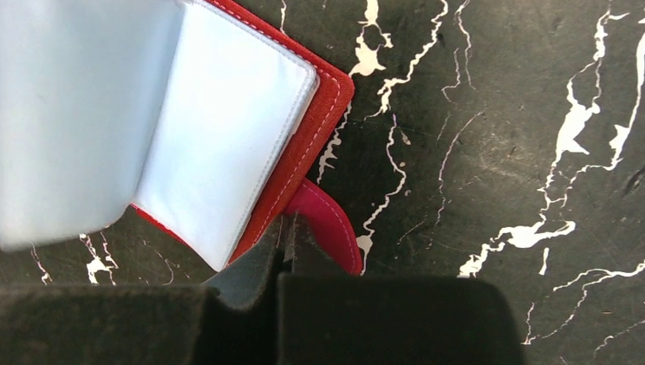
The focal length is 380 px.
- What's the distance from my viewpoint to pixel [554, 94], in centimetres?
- About 11.2 cm.
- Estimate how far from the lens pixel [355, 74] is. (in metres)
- Pixel [355, 74] sits about 0.123 m away.
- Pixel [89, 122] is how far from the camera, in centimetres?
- The camera is 12.0 cm from pixel [89, 122].
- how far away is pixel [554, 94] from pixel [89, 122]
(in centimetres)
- They're about 14.5 cm apart.
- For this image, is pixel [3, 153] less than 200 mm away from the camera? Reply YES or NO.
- YES.
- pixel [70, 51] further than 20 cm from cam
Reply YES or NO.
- NO.
